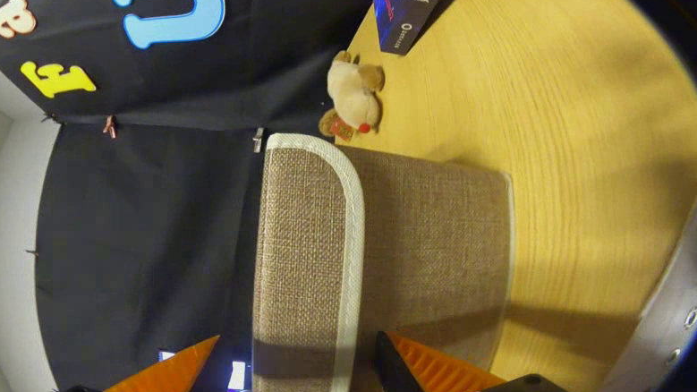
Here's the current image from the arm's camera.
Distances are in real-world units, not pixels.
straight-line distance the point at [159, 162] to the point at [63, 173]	66.8 cm
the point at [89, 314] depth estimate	78.3 cm
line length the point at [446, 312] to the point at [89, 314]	140.1 cm
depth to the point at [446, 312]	16.4 cm
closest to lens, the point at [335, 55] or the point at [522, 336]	The point at [522, 336]
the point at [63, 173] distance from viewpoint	99.0 cm
